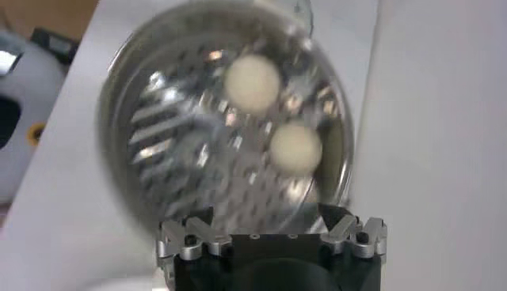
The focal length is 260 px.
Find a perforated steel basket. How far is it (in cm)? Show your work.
Position in the image: (185, 145)
Edge pixels: (100, 108), (351, 124)
Apparent size = √((351 - 100)² + (124 - 108)²) = 252 px
True size ≈ 29.2 cm
Depth = focal length × true size / apparent size = 260 × 29.2 / 252 = 30.1 cm
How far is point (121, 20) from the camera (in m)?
0.461
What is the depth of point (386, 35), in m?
0.656
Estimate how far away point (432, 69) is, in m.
0.513
